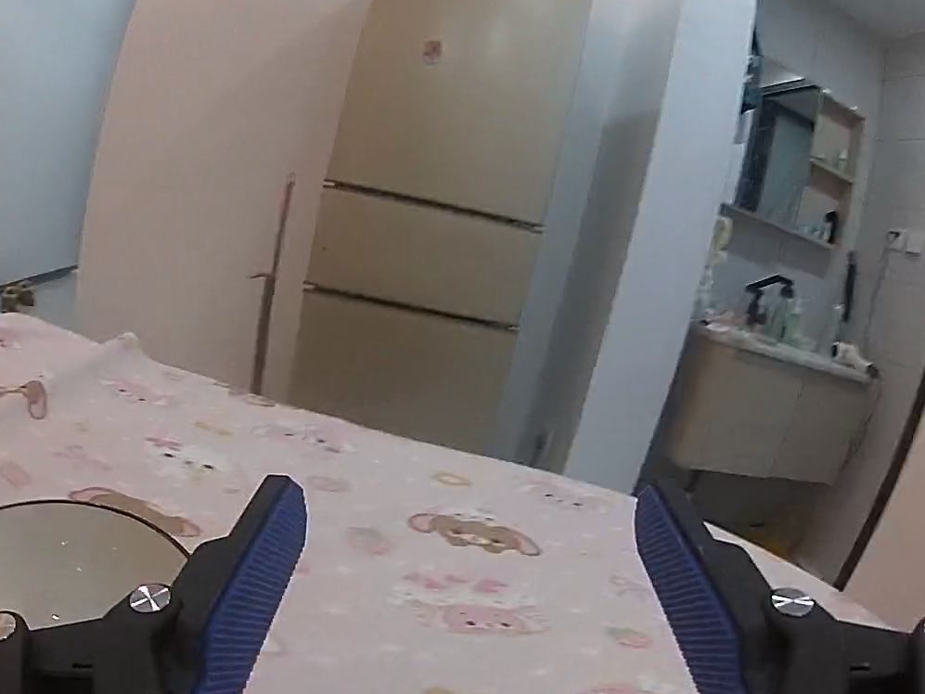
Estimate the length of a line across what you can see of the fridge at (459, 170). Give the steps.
Physical size ~ 51.1 cm
Edge pixels: (335, 142), (550, 191)
Size in pixels = sqrt((550 - 335)**2 + (191 - 142)**2) = 221 px
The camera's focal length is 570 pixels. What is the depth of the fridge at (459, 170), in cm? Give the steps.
Distance = focal length * physical size / size in pixels = 570 * 51.1 / 221 = 131.8 cm
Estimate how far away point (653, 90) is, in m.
1.409
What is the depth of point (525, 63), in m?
1.224
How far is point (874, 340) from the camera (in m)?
1.770
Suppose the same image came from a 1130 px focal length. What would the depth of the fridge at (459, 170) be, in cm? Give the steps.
Distance = focal length * physical size / size in pixels = 1130 * 51.1 / 221 = 261.3 cm
